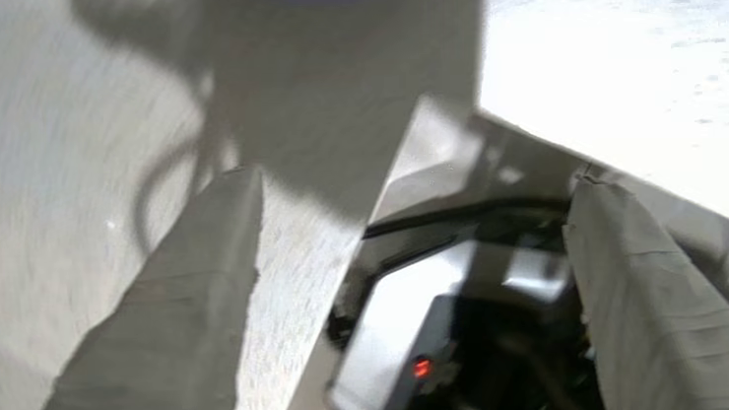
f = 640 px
> Which is the far one, pixel column 463, row 71 or pixel column 12, row 403?
pixel column 12, row 403
> Is it pixel column 34, row 389 or pixel column 236, row 34 that's closer to the camera?
pixel column 236, row 34
> I want to know how far pixel column 622, row 156 is from the camera. (in metres) A rough figure will do. Leave out the unit.
0.30
